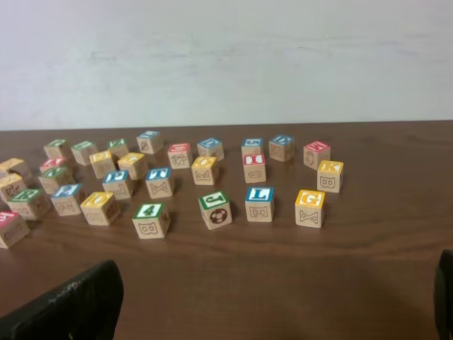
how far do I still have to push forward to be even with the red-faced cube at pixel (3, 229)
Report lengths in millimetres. Roughly 218 millimetres ahead of the tips.
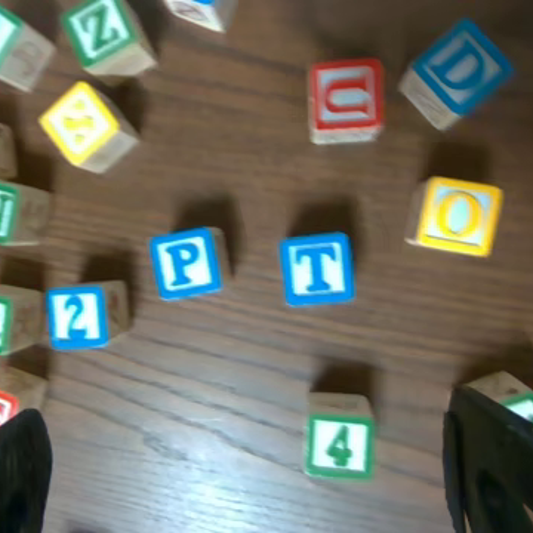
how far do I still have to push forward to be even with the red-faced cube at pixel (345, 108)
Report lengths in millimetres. Roughly 147 millimetres ahead of the tips.
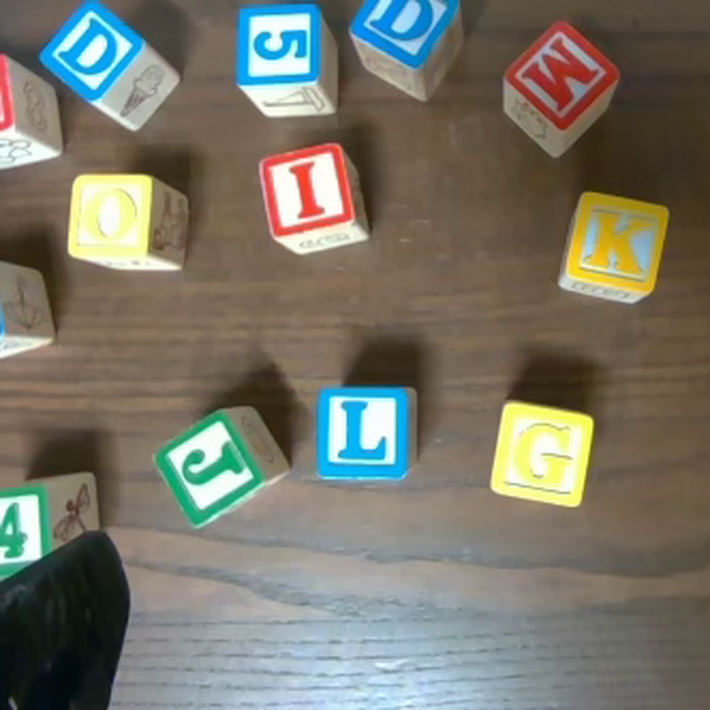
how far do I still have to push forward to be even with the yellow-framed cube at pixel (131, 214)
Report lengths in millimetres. Roughly 167 millimetres ahead of the tips.
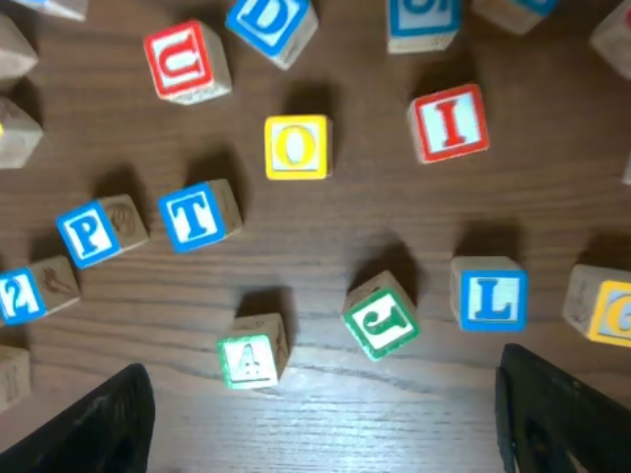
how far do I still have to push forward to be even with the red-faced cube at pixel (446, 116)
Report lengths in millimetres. Roughly 125 millimetres ahead of the tips.
